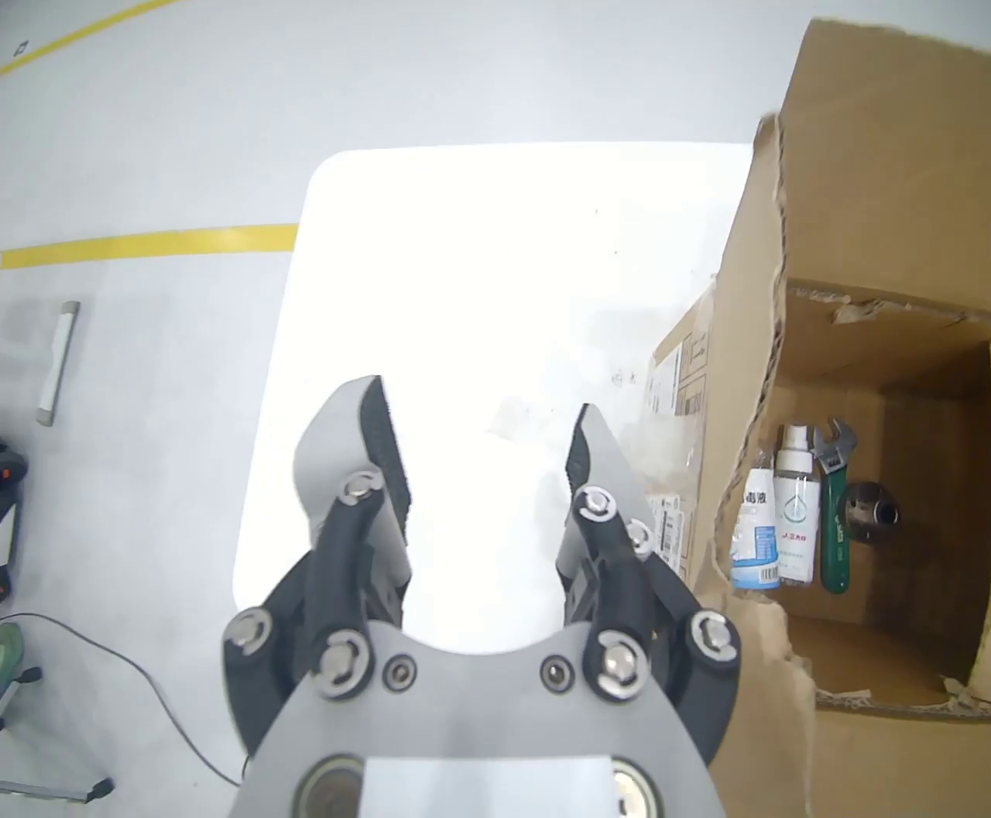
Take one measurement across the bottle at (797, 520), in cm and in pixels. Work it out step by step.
Real size ≈ 13.4 cm
Endpoints: (797, 425), (797, 583)
Size in pixels = 583 − 425 = 158 px
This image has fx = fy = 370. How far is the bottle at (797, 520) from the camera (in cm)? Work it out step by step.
Depth = focal length × real size ÷ size in pixels = 370 × 13.4 ÷ 158 = 31.4 cm
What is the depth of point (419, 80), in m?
1.22
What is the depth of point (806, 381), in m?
0.34
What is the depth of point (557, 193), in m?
0.41
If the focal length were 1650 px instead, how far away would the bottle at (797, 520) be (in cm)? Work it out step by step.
Depth = focal length × real size ÷ size in pixels = 1650 × 13.4 ÷ 158 = 139.9 cm
